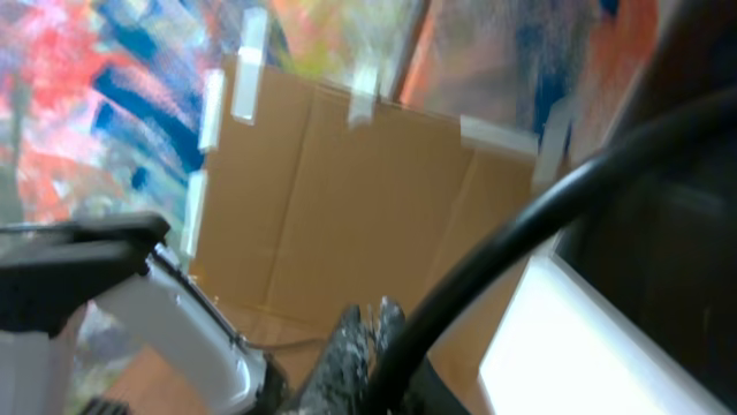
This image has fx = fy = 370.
Operator: What's the distance to the spot at 209,393 from the camera position? Use a full sentence.
Robot: The distance from the camera to the spot at 209,393 is 352mm.
Operator: What's the distance to the spot at 214,27 from the camera position? Use a full sentence.
Robot: The distance from the camera to the spot at 214,27 is 884mm.
Operator: What's the distance to the spot at 493,144 from the camera position? Use a full sentence.
Robot: The distance from the camera to the spot at 493,144 is 871mm.
